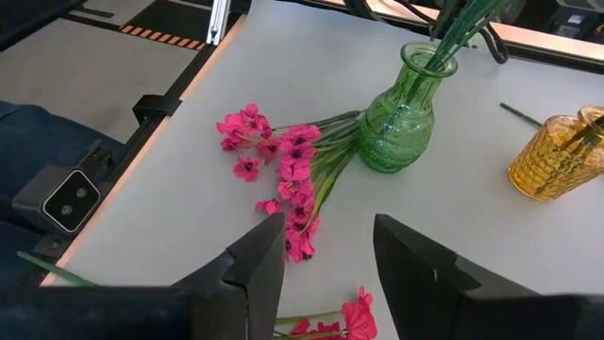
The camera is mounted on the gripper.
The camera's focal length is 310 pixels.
Of point x=190, y=47 and point x=588, y=198, the lower depth value goes to point x=588, y=198.
Looking through the camera, point x=412, y=245 is about 0.08 m away.
Between point x=581, y=266 and point x=462, y=97, the more distant from the lens is point x=462, y=97.
Checking point x=360, y=277 against point x=331, y=94, the one with less depth is point x=360, y=277.
